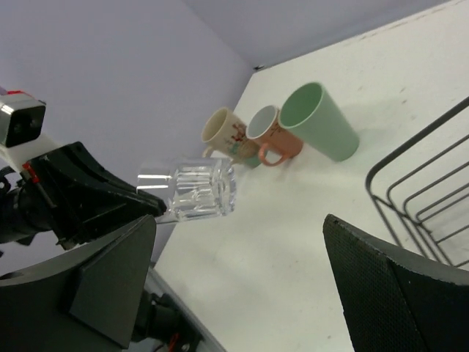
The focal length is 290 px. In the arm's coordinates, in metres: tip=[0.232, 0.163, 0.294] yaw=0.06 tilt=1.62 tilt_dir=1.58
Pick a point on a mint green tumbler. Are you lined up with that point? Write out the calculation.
Mint green tumbler: pixel (318, 109)
Spot straight below the gripper: (452, 331)
Offset right in the picture ≈ -0.004 m
Offset up in the picture ≈ 0.269 m
Picture right, in the arm's axes = (cos(yaw), sin(yaw)) = (cos(0.06), sin(0.06)) = (0.998, 0.060)
Picture up, in the arm's axes = (-sin(yaw), cos(yaw)) = (-0.060, 0.998)
Move = offset right × picture right + offset up × picture up = -0.004 × (0.998, 0.060) + 0.269 × (-0.060, 0.998) = (-0.020, 0.268) m
New position = tip + move = (0.232, 0.163) + (-0.020, 0.268) = (0.212, 0.431) m
Distance to move = √((-0.020)² + 0.268²) = 0.269 m
Lined up (within 0.02 m)? 0.269 ≥ 0.02, so no
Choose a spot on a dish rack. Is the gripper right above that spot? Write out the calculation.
Dish rack: pixel (421, 202)
Spot straight below the gripper: (452, 331)
Offset right in the picture ≈ 0.034 m, after correcting for the viewing angle (in raw pixels, the point is left of the landing spot)
Offset up in the picture ≈ 0.145 m
Picture right, in the arm's axes = (cos(yaw), sin(yaw)) = (cos(0.06), sin(0.06)) = (0.998, 0.060)
Picture up, in the arm's axes = (-sin(yaw), cos(yaw)) = (-0.060, 0.998)
Move = offset right × picture right + offset up × picture up = 0.034 × (0.998, 0.060) + 0.145 × (-0.060, 0.998) = (0.025, 0.147) m
New position = tip + move = (0.232, 0.163) + (0.025, 0.147) = (0.257, 0.310) m
Distance to move = √(0.025² + 0.147²) = 0.149 m
Lined up (within 0.02 m)? 0.149 ≥ 0.02, so no
